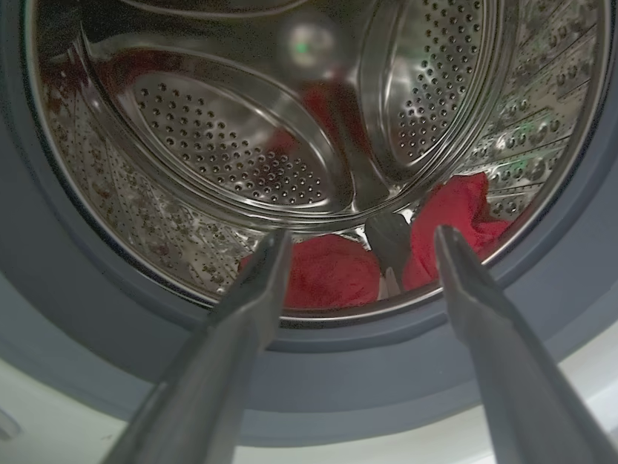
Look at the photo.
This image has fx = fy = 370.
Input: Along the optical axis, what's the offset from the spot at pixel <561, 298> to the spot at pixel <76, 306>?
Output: -2.8 cm
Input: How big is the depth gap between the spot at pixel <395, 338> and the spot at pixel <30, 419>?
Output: 7.0 cm
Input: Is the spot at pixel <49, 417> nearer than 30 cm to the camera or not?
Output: Yes
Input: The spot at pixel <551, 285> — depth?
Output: 20.8 cm
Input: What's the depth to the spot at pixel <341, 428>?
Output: 21.6 cm
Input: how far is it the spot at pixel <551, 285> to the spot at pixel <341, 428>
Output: 15.5 cm
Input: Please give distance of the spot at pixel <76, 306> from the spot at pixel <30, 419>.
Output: 6.8 cm
